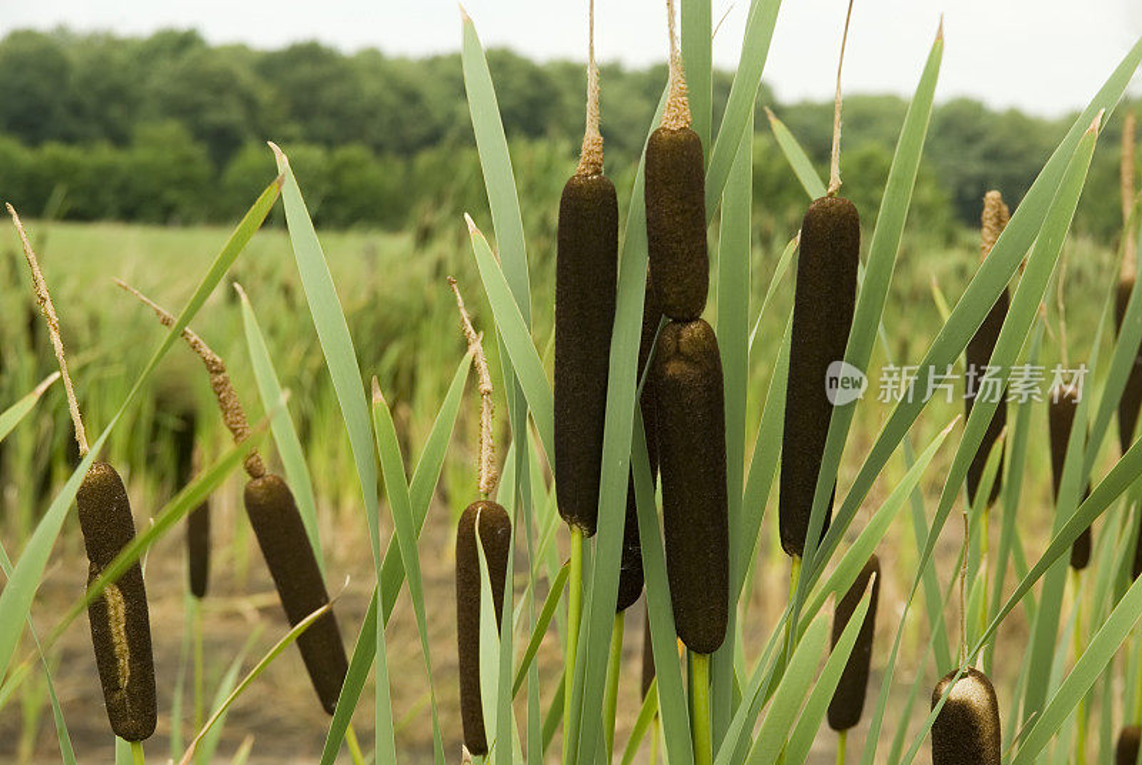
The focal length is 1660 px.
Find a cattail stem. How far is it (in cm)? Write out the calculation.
Pixel: (486, 400)
Edges: (451, 277), (491, 491)
Size in pixels = √((491 - 451)² + (491 - 277)²) = 218 px
Real size ≈ 12.4 cm
Depth = focal length · real size / size in pixels = 1660 · 12.4 / 218 = 94.4 cm
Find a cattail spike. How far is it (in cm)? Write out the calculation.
Pixel: (50, 330)
Edges: (10, 204), (84, 456)
Size in pixels = √((84 - 10)² + (456 - 204)²) = 263 px
Real size ≈ 13.6 cm
Depth = focal length · real size / size in pixels = 1660 · 13.6 / 263 = 85.8 cm
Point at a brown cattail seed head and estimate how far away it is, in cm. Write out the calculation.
Pixel: (584, 341)
Edges: (578, 527), (590, 176)
Size in pixels = √((590 - 578)² + (527 - 176)²) = 351 px
Real size ≈ 18.3 cm
Depth = focal length · real size / size in pixels = 1660 · 18.3 / 351 = 86.5 cm
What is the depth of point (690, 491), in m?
0.859
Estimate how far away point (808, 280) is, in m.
0.886
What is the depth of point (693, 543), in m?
0.866
